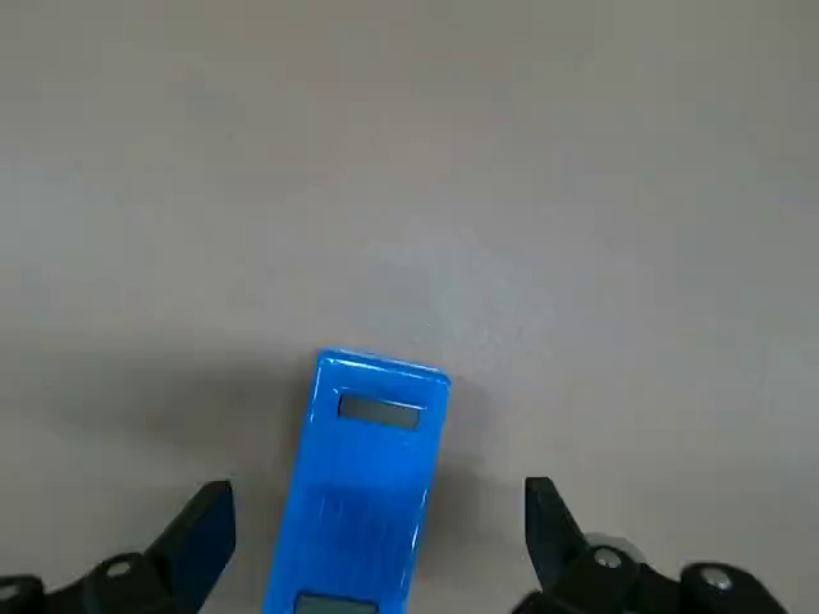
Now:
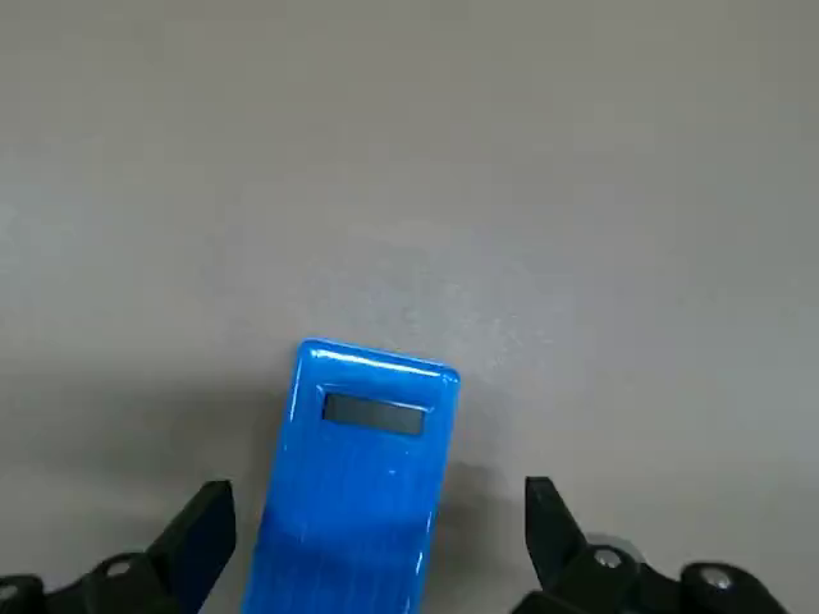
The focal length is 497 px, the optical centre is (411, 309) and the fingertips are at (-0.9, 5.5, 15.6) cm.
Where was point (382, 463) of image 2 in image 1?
[384, 453]
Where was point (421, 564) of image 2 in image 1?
[417, 537]
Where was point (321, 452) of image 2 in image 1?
[336, 443]
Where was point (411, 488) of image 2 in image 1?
[407, 473]
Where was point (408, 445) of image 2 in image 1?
[406, 437]
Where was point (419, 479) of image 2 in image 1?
[414, 465]
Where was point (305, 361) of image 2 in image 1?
[323, 369]
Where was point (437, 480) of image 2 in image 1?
[429, 466]
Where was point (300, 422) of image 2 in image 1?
[319, 419]
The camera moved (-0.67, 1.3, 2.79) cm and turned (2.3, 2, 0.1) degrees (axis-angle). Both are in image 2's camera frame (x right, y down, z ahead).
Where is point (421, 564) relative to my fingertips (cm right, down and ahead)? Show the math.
Same point in image 1: (417, 537)
Lens distortion: small
With the camera's turn undone = (417, 537) rotated by (-2.3, -2, -0.1) degrees = (400, 562)
Disparity in x = 400 − 421 = -21 px
Pixels from centre = 400 − 411 = -11 px
Depth = (focal length × move right − pixels from centre × move ahead) ÷ disparity = (497 × (-0.67) − (-11) × 2.79) ÷ (-21) = (-332.99 − (-30.69)) ÷ (-21) = -302.3 ÷ (-21) = 14.4 cm
Right of the camera = (x − centre x) × depth ÷ focal length = (421 − 411) × 14.4 ÷ 497 = 0.3 cm
Down from the camera = (y − centre y) × depth ÷ focal length = (564 − 309) × 14.4 ÷ 497 = 7.4 cm
Offset = (right, down, depth) − fingertips = (0.3, 7.4, 14.4) − (-0.9, 5.5, 15.6) = (1.2, 1.9, -1.2) cm
Is that point where the fingertips would close? no
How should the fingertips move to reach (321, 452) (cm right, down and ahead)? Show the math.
Same point in image 1: (336, 443)
Lens distortion: small, but the parallax is too slight for a reliable depth
Depth by eye ≈ 14.7 cm
Right of the camera = (x − centre x) × depth ÷ focal length = (321 − 411) × 14.7 ÷ 497 = -2.7 cm
Down from the camera = (y − centre y) × depth ÷ focal length = (452 − 309) × 14.7 ÷ 497 = 4.2 cm
Offset = (right, down, depth) − fingertips = (-2.7, 4.2, 14.7) − (-0.9, 5.5, 15.6) = (-1.8, -1.3, -0.9) cm
Is that point where the fingertips would close? maybe
